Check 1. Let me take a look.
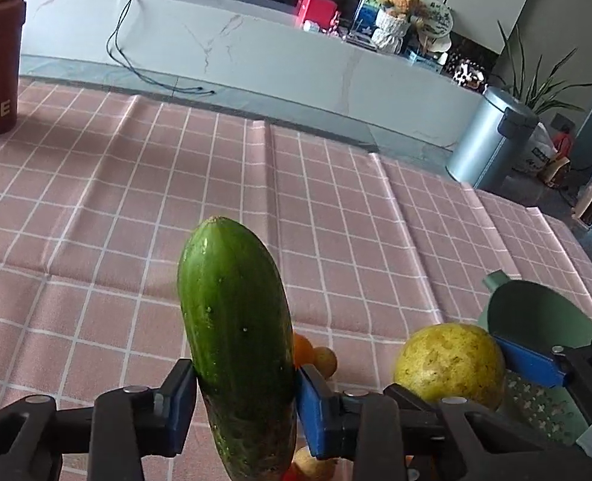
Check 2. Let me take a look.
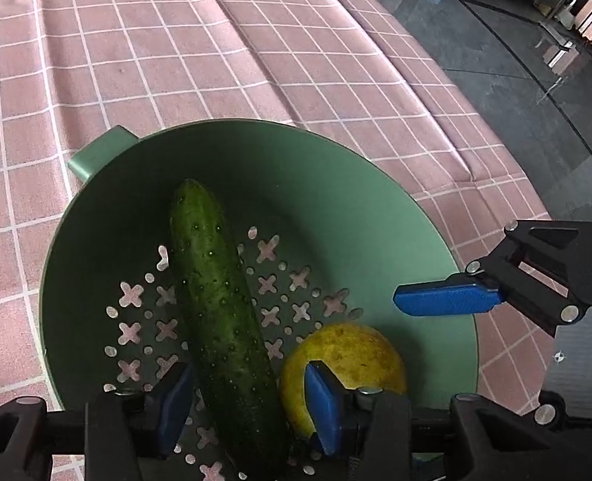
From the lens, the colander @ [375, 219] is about 24.5 centimeters away.
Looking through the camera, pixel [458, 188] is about 38.0 centimeters away.
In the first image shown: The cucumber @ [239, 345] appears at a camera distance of 11.6 centimeters.
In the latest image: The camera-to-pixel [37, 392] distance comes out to 18.5 centimeters.
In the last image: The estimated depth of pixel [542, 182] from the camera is 133.4 centimeters.
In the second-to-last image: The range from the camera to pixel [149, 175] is 43.8 centimeters.
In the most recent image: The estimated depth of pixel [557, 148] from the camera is 153.0 centimeters.
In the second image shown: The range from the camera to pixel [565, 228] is 16.2 centimeters.
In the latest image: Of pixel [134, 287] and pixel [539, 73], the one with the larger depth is pixel [539, 73].
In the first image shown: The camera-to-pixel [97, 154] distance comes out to 43.7 centimeters.
